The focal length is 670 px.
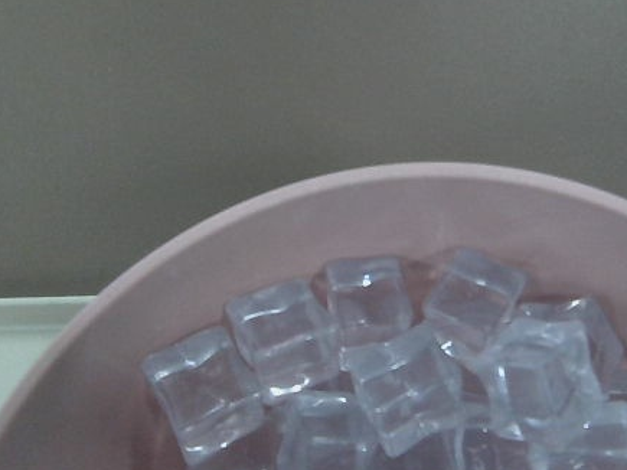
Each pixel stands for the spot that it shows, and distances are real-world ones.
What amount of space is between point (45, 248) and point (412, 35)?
0.544ft

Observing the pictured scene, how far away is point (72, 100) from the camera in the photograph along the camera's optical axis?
0.908 feet

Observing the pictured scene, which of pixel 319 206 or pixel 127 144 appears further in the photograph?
pixel 127 144

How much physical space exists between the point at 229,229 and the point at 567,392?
90mm

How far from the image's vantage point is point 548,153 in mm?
252

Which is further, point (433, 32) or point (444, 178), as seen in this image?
point (433, 32)

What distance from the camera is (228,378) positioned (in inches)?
6.55

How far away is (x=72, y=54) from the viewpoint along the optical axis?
0.282 meters

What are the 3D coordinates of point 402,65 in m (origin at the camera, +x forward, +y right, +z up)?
(0.268, 0.036, 0.068)

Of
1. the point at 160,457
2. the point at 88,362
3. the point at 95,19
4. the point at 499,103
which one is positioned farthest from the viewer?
the point at 95,19

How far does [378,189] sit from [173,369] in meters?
0.066

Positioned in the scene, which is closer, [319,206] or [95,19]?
[319,206]

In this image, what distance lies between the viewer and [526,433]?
15.9 cm

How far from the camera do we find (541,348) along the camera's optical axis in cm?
16.1

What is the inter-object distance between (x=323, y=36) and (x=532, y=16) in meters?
0.086

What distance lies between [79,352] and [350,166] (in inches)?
5.47

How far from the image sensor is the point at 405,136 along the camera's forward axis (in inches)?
10.22

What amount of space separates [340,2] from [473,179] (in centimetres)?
14.9

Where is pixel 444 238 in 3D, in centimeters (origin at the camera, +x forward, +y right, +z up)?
(17.0, 3.4, -0.1)

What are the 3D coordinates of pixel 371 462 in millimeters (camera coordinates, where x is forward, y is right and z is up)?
(162, 14, -55)

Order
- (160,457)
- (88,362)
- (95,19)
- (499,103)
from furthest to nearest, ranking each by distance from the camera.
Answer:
1. (95,19)
2. (499,103)
3. (160,457)
4. (88,362)

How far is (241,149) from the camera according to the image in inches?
10.41

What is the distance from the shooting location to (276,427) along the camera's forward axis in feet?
0.546
